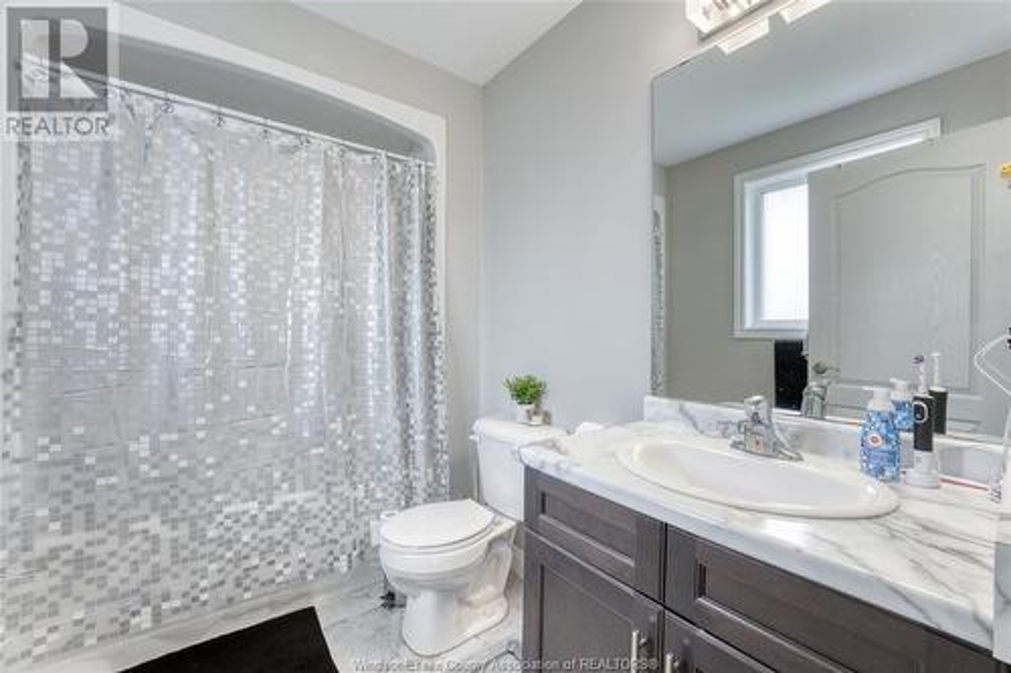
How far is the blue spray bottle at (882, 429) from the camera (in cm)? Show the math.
Opposite edges: (879, 387), (879, 480)
Physical span across the view ≈ 19.3 cm
Span in the image = 480 − 387 = 93 px
Focal length ≈ 450 px
Depth = focal length × physical span ÷ span in the image = 450 × 19.3 ÷ 93 = 93.4 cm
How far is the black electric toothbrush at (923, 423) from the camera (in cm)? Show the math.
Opposite edges: (923, 395), (923, 452)
Physical span across the view ≈ 11.6 cm
Span in the image = 452 − 395 = 57 px
Depth = focal length × physical span ÷ span in the image = 450 × 11.6 ÷ 57 = 91.6 cm
